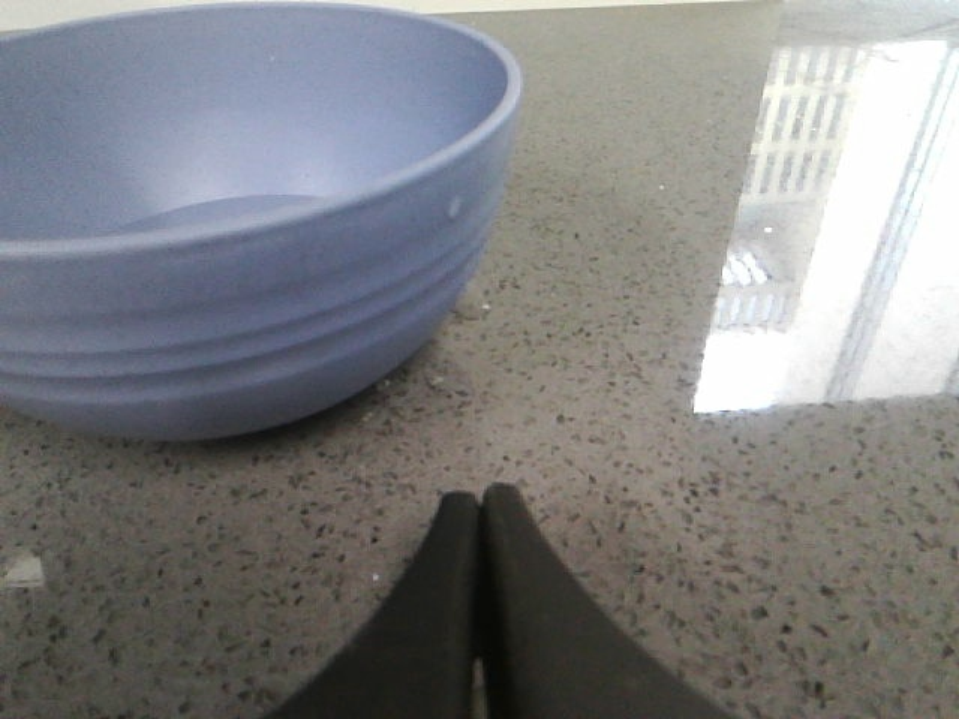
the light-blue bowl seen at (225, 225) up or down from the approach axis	up
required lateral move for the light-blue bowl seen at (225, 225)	left
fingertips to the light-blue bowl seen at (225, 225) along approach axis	0.01m
